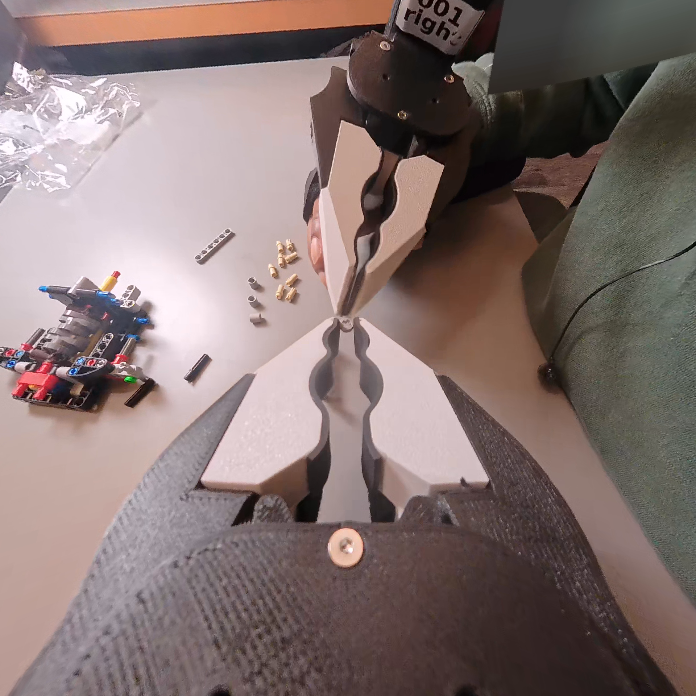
Estimate the camera's range to the spot at x=288, y=161. (Unit: mm) Answer in JSON.
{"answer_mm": 345}
depth from camera for the spot at x=566, y=310
(Unit: mm) Answer in JSON.
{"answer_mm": 195}
Compute the norm of the vector from the spot at x=232, y=282 to the spot at x=288, y=161. (Unit: mm) Answer in JSON.
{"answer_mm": 184}
what's the real distance the spot at x=647, y=372 to the spot at x=271, y=484
(Unit: mm) Answer in JSON.
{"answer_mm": 196}
Which is the closer of the two, the spot at x=647, y=372 or the spot at x=232, y=282? Answer in JSON.
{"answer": "spot at x=647, y=372"}
How far apart are the spot at x=538, y=483 and the spot at x=684, y=442 in real space, point to point in mm? Answer in JSON.
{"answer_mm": 141}
